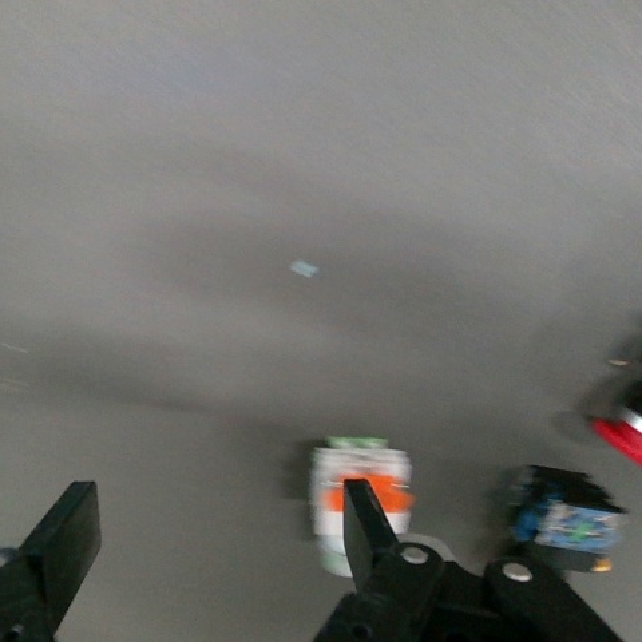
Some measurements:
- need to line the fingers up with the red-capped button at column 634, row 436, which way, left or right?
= right
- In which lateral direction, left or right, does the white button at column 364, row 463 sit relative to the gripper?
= right
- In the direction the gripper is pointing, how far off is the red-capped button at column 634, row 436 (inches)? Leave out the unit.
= 2.6
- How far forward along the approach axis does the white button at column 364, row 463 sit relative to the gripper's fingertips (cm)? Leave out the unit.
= 6.4
